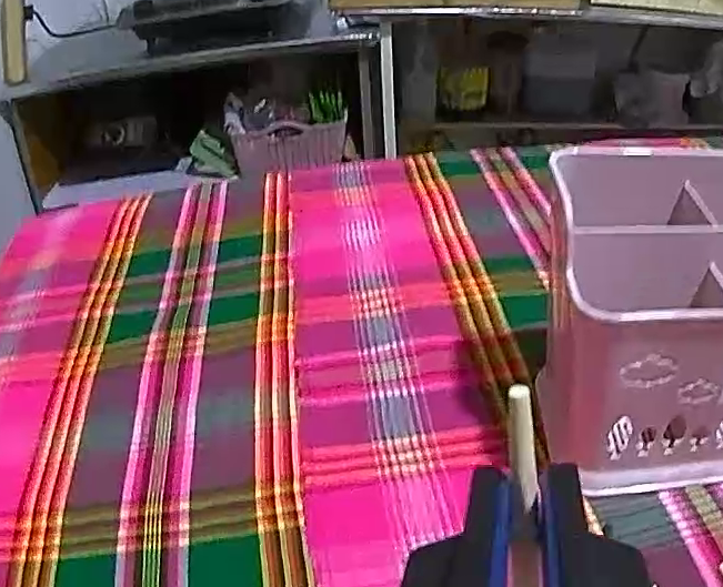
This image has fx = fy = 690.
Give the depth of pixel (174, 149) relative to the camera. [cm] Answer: Roughly 133.5 centimetres from the viewpoint.
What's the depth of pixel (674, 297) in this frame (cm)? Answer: That's 29.5 centimetres.
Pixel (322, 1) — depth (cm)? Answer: Its depth is about 129.8 centimetres.
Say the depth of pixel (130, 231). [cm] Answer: Approximately 57.4 centimetres.
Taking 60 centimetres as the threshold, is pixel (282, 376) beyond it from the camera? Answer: No.
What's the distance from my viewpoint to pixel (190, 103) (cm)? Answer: Its depth is about 134.7 centimetres.
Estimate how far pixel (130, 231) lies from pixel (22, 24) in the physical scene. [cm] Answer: approx 85.2 centimetres
